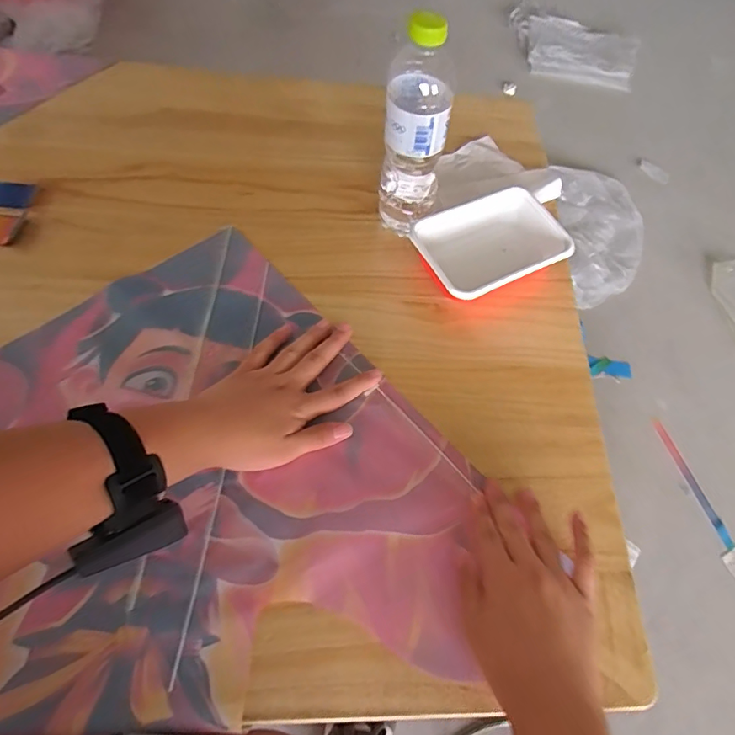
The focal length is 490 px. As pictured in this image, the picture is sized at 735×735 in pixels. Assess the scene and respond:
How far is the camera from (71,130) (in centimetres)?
65.3

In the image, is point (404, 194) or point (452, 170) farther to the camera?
point (452, 170)

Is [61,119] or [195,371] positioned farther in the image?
[61,119]

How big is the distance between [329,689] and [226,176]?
542mm

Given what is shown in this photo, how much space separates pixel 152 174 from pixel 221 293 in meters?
0.202

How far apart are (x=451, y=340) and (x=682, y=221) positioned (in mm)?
1163

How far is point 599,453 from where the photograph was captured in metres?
0.453

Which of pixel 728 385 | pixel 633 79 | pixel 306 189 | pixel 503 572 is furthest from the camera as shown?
pixel 633 79

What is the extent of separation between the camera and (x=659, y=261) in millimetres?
1190

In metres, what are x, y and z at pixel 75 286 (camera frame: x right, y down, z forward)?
(-0.301, -0.085, 0.542)

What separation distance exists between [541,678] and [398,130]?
17.30 inches

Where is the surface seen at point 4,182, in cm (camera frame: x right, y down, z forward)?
(-42.4, -21.9, 62.2)

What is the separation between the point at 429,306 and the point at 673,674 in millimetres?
813

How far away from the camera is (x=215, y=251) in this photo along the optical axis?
0.542 metres

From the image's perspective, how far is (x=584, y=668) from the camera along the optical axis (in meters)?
0.311

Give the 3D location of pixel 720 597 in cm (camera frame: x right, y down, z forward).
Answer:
(64.6, 42.1, 83.2)

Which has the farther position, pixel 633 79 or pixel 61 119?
pixel 633 79

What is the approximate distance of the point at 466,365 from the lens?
490 mm

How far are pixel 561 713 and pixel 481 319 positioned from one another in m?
0.344

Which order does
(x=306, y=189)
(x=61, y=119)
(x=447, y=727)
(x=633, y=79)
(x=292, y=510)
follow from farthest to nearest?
(x=633, y=79)
(x=447, y=727)
(x=61, y=119)
(x=306, y=189)
(x=292, y=510)

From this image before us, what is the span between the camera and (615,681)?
1.232ft

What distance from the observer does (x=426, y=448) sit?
449 mm

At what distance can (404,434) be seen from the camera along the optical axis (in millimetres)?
455
